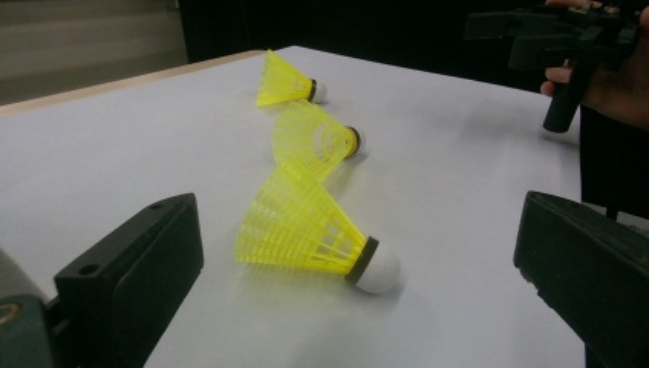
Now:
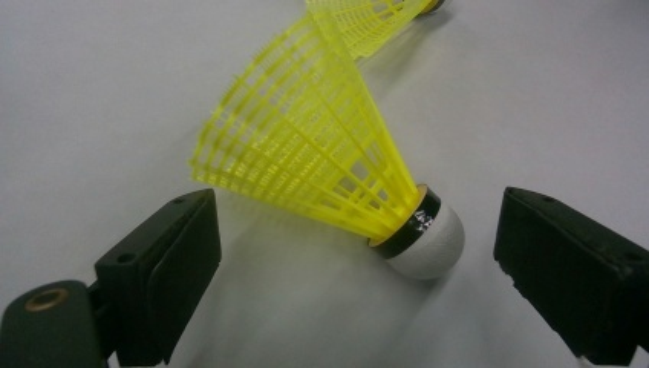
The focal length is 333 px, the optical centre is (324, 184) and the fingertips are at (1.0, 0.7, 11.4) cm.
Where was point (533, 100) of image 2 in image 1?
[428, 191]
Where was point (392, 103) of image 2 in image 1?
[343, 205]
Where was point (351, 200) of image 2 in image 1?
[327, 257]
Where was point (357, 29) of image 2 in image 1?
[311, 170]
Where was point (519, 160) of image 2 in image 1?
[427, 223]
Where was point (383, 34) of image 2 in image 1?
[326, 170]
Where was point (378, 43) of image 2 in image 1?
[324, 175]
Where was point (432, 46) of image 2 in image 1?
[360, 172]
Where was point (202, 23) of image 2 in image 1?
[211, 180]
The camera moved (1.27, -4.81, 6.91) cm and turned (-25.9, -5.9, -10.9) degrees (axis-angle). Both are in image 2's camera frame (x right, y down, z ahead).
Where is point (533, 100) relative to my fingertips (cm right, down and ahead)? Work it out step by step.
In image 1: (428, 191)
Lens distortion: small
Without the rotation = (428, 191) rotated by (25.9, 5.9, 10.9) degrees = (490, 56)
Disparity in y = 56 - 100 = -44 px
Pixels from centre = 56 - 184 = -128 px
Depth = (focal length * move down - pixels from centre * move ahead) / disparity = (333 * (-4.81) - (-128) * 6.91) / (-44) = (-1601.73 - (-884.48)) / (-44) = -717.25 / (-44) = 16.3 cm
Right of the camera = (x - centre x) * depth / focal length = (533 - 324) * 16.3 / 333 = 10.2 cm
Down from the camera = (y - centre y) * depth / focal length = (100 - 184) * 16.3 / 333 = -4.1 cm
Offset = (right, down, depth) - fingertips = (10.2, -4.1, 16.3) - (1.0, 0.7, 11.4) = (9.2, -4.8, 4.9) cm
Between the fingers? no
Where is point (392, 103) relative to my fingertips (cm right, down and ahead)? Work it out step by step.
In image 1: (343, 205)
Lens distortion: small
Without the rotation = (343, 205) rotated by (25.9, 5.9, 10.9) degrees = (392, 55)
Disparity in y = 55 - 103 = -48 px
Pixels from centre = 55 - 184 = -129 px
Depth = (focal length * move down - pixels from centre * move ahead) / disparity = (333 * (-4.81) - (-129) * 6.91) / (-48) = (-1601.73 - (-891.39)) / (-48) = -710.34 / (-48) = 14.8 cm
Right of the camera = (x - centre x) * depth / focal length = (392 - 324) * 14.8 / 333 = 3.0 cm
Down from the camera = (y - centre y) * depth / focal length = (103 - 184) * 14.8 / 333 = -3.6 cm
Offset = (right, down, depth) - fingertips = (3.0, -3.6, 14.8) - (1.0, 0.7, 11.4) = (2.0, -4.3, 3.4) cm
Between the fingers? no
